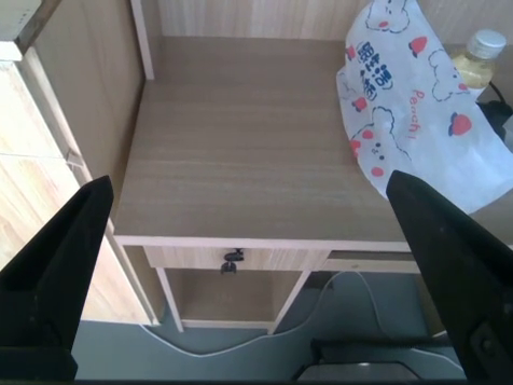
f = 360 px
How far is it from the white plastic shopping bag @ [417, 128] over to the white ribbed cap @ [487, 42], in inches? 5
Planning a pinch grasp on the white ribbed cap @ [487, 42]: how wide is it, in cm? 4
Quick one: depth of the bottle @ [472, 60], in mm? 462
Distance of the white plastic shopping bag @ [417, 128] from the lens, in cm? 47
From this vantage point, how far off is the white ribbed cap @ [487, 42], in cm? 44
